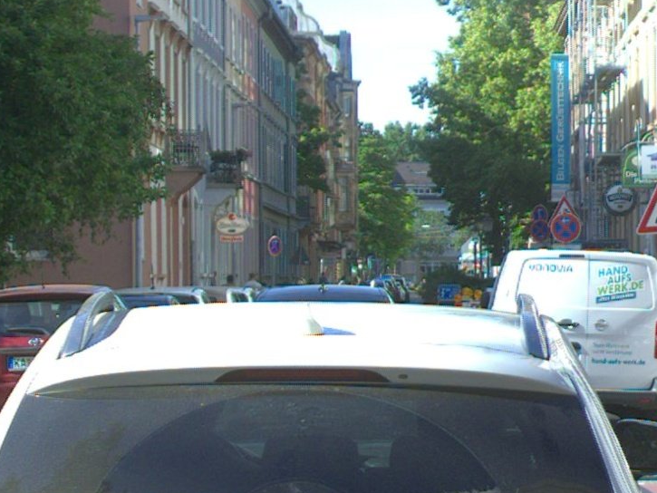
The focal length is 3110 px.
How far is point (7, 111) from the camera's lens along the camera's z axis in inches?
1625

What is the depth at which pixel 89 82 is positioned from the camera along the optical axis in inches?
1626

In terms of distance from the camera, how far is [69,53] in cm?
4202

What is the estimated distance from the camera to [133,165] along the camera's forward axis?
43.3 m

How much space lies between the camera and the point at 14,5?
1687 inches

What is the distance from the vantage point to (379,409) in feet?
20.4

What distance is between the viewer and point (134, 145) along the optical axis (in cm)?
4284

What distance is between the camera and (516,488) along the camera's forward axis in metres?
6.08
